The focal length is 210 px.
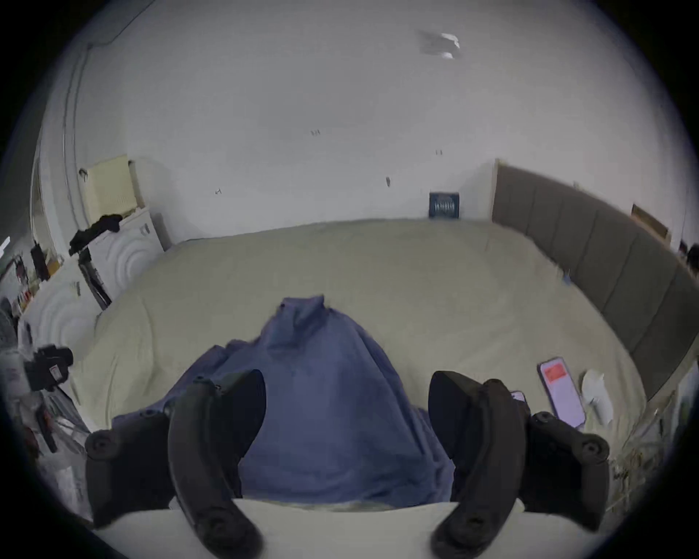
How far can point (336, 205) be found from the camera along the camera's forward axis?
1.04m

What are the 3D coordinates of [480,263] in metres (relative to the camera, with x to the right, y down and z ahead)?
(0.418, -0.052, 0.574)

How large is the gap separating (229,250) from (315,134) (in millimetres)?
694

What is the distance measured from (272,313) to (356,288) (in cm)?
22.6

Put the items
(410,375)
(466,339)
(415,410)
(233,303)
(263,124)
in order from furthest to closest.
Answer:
(263,124), (233,303), (466,339), (410,375), (415,410)

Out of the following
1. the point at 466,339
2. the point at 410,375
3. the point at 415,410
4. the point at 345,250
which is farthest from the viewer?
the point at 345,250

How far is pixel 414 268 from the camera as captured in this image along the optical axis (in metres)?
0.60

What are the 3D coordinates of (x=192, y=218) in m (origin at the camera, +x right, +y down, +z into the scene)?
(-1.054, -0.413, 1.091)

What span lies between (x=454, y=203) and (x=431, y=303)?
800mm

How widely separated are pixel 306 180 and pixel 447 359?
1.00m

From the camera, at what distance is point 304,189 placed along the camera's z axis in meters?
1.00

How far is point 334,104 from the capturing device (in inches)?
29.61

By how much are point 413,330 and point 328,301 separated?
0.708ft

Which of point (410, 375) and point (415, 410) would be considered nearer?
point (415, 410)

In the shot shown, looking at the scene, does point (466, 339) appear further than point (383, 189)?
No

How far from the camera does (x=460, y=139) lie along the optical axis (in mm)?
794

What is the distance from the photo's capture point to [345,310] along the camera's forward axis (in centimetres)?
47.7

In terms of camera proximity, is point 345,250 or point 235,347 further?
point 345,250

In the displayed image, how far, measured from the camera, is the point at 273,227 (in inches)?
44.05

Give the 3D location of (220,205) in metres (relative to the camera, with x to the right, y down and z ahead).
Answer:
(-0.785, -0.454, 1.044)

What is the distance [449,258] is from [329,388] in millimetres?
538

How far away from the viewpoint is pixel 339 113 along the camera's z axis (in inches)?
30.64

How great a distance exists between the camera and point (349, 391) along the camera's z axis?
0.29m
